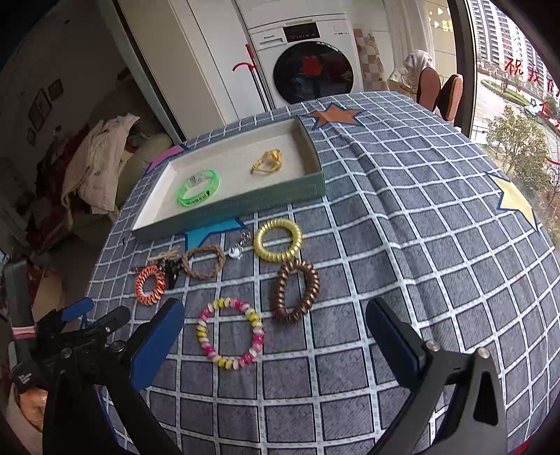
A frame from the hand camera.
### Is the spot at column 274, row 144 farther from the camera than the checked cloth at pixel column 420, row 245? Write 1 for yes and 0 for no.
1

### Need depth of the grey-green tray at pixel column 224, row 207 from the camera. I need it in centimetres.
Close to 26 centimetres.

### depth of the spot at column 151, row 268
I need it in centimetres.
Approximately 25 centimetres.

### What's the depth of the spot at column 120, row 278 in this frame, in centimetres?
Its depth is about 28 centimetres.

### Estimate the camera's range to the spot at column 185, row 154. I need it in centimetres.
The camera is 41 centimetres from the spot at column 185, row 154.

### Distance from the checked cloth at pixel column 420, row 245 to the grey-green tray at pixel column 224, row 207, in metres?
Close to 0.22 metres.

